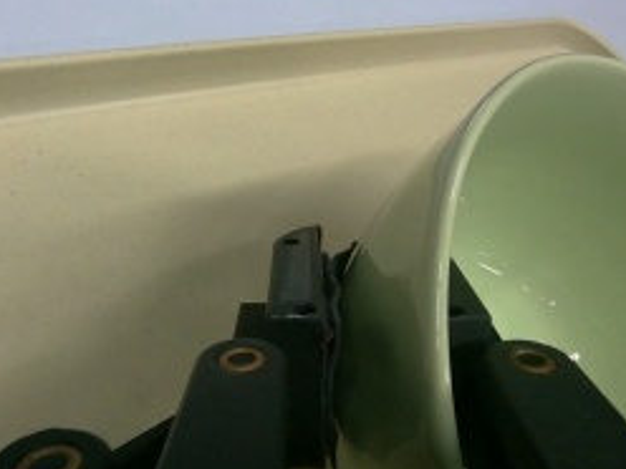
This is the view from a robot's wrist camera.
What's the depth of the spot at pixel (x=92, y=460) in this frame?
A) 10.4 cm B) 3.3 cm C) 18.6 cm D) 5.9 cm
D
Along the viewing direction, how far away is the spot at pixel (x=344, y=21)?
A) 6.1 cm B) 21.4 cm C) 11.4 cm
B
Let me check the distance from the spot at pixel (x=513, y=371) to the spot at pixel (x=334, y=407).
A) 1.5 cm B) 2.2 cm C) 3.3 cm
C
